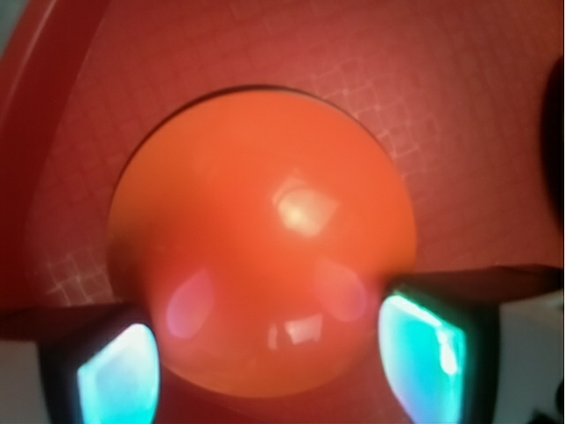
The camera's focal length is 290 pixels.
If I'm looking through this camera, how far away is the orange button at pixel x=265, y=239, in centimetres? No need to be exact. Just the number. 6
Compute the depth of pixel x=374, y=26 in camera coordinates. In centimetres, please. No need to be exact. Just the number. 9
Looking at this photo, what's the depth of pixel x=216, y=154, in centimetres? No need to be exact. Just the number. 6
